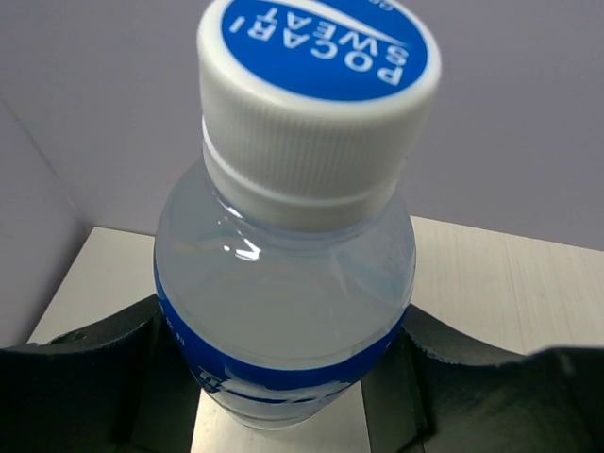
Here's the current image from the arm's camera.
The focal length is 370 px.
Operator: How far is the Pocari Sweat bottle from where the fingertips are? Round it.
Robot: 0.08 m.
